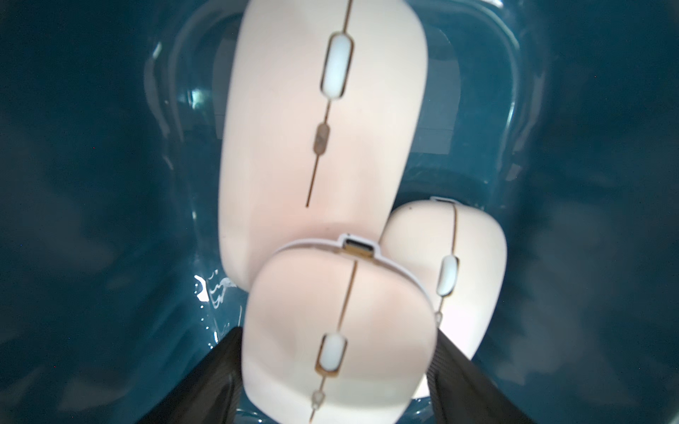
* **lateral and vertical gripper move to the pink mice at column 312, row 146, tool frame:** Left by 7 millimeters and up by 72 millimeters.
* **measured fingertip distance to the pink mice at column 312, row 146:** 72 millimeters.
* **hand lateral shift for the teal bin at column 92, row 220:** Left by 68 millimeters.
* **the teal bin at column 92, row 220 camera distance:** 66 millimeters.
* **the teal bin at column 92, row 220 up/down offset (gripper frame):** Up by 55 millimeters.
